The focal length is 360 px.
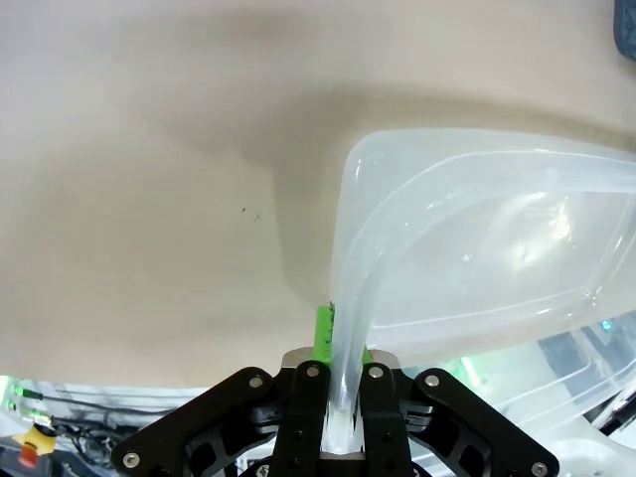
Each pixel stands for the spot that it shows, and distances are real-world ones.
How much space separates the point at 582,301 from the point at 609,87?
0.210 meters

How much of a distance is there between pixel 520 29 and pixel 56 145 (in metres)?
0.246

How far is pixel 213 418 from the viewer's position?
0.296 ft

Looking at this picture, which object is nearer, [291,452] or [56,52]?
[291,452]

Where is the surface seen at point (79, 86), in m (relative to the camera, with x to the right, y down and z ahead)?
(-0.109, -0.072, 0.129)

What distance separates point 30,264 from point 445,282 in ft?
0.886

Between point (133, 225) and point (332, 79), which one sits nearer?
point (332, 79)

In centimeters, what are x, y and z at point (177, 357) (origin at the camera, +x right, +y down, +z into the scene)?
(-10.0, 8.1, 23.5)

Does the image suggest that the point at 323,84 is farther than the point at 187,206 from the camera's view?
No

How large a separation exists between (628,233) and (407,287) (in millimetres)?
230

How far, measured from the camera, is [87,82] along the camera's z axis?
12.9 cm

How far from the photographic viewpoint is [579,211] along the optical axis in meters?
0.215

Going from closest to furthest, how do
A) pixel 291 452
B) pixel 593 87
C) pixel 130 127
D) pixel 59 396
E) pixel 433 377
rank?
pixel 291 452 → pixel 433 377 → pixel 130 127 → pixel 593 87 → pixel 59 396

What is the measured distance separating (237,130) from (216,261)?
0.076m

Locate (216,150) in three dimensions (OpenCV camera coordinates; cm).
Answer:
(-4.8, -4.4, 16.1)

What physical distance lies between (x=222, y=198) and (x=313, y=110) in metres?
0.062

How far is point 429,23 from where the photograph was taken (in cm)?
14.2

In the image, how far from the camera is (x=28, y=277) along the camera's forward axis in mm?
177

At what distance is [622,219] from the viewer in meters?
0.231

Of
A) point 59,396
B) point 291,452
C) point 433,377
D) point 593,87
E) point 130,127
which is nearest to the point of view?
point 291,452

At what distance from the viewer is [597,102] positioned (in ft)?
0.580

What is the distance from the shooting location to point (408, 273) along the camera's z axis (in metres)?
0.221

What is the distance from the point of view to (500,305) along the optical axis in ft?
0.846
